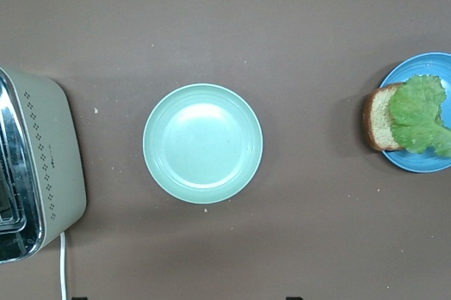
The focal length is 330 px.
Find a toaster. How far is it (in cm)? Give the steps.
Position in the image: (6, 119)
Edge pixels: (8, 69), (8, 261)
Size in the image = 261 − 69 = 192 px
Actual size ≈ 23.5 cm
Depth = focal length × actual size / size in the image = 330 × 23.5 / 192 = 40.4 cm
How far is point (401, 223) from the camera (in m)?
0.610
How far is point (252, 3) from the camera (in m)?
0.541
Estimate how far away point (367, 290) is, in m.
0.630
